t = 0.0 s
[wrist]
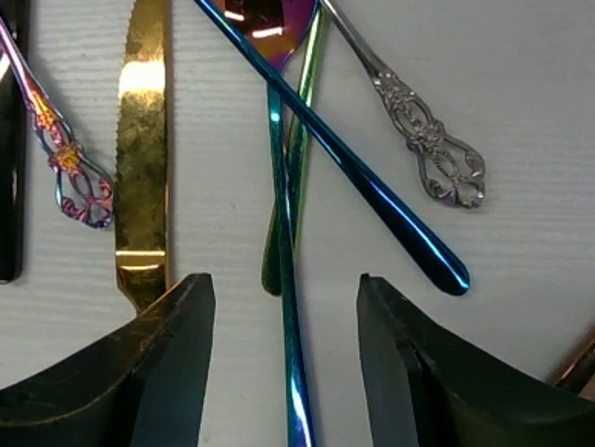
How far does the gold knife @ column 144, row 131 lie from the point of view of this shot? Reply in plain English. The image puts the gold knife @ column 144, row 131 at a depth of 20.6 cm.
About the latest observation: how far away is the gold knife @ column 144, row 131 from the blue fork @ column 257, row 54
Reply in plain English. Between the blue fork @ column 257, row 54 and the gold knife @ column 144, row 131, the distance is 4.7 cm.
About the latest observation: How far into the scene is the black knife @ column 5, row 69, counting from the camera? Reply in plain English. Seen from the camera, the black knife @ column 5, row 69 lies at a depth of 20.6 cm.
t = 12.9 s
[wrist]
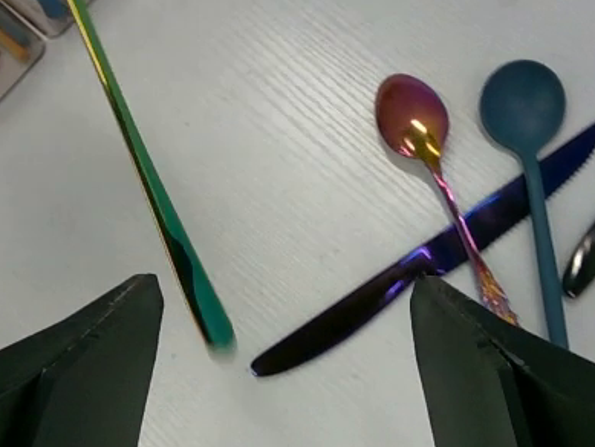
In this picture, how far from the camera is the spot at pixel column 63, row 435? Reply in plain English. Relative to the camera, the spot at pixel column 63, row 435 sits at a depth of 8.9 cm.
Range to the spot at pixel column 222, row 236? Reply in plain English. The estimated depth of the spot at pixel column 222, row 236 from the camera is 31.6 cm.
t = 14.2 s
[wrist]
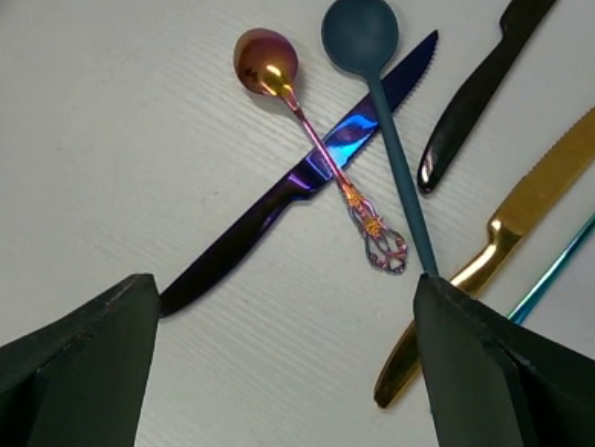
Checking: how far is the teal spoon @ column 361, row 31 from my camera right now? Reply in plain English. The distance between the lens and the teal spoon @ column 361, row 31 is 31.7 cm.
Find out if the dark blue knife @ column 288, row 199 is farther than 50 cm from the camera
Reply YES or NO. NO.
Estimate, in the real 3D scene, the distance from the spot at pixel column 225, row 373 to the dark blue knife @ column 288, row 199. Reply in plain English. The real-world distance between the spot at pixel column 225, row 373 and the dark blue knife @ column 288, row 199 is approximately 9.4 cm.
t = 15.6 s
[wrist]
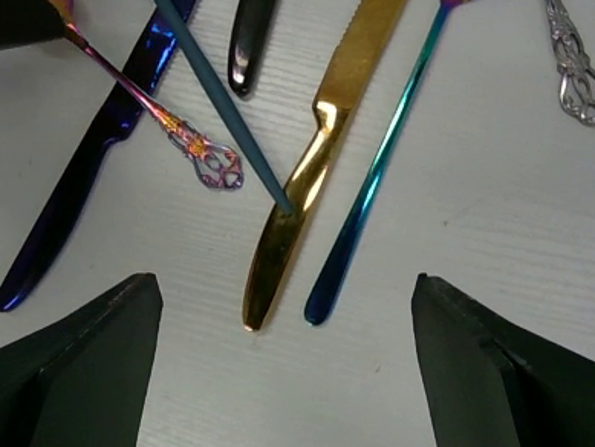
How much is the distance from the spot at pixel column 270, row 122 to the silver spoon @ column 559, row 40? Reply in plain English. The actual distance between the spot at pixel column 270, row 122 and the silver spoon @ column 559, row 40 is close to 13.0 cm.
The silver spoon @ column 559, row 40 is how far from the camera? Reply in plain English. The silver spoon @ column 559, row 40 lies at roughly 25.7 cm from the camera.
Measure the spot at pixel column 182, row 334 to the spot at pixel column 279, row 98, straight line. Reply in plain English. Measured point to point, the spot at pixel column 182, row 334 and the spot at pixel column 279, row 98 are 11.5 cm apart.
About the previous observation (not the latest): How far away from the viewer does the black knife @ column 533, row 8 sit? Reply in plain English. Looking through the camera, the black knife @ column 533, row 8 is about 31.4 cm away.
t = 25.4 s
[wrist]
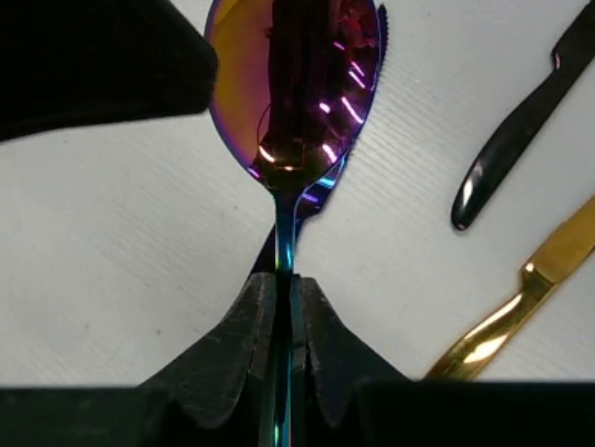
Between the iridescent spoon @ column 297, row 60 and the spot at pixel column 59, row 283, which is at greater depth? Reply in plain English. Comparing the iridescent spoon @ column 297, row 60 with the spot at pixel column 59, row 283, the object at greater depth is the spot at pixel column 59, row 283.
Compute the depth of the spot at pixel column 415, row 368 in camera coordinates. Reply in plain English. The camera is separated from the spot at pixel column 415, row 368 by 28.8 cm.
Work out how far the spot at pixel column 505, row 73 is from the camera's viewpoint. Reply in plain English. The distance between the camera and the spot at pixel column 505, row 73 comes out to 30.2 cm.
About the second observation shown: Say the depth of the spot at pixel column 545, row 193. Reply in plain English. Along the camera's viewing axis, the spot at pixel column 545, row 193 is 29.4 cm out.
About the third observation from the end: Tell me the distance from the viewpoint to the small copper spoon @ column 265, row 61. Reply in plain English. The camera is separated from the small copper spoon @ column 265, row 61 by 32.6 cm.
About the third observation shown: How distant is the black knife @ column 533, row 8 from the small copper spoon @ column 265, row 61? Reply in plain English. A straight line from the small copper spoon @ column 265, row 61 to the black knife @ column 533, row 8 would be 14.4 cm long.
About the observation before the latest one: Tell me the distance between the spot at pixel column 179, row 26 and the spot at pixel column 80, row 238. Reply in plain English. The Euclidean distance from the spot at pixel column 179, row 26 to the spot at pixel column 80, row 238 measures 11.0 cm.
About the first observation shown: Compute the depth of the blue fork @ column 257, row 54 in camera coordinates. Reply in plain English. The camera is separated from the blue fork @ column 257, row 54 by 19.7 cm.
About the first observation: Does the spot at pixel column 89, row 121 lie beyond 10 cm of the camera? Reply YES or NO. YES.
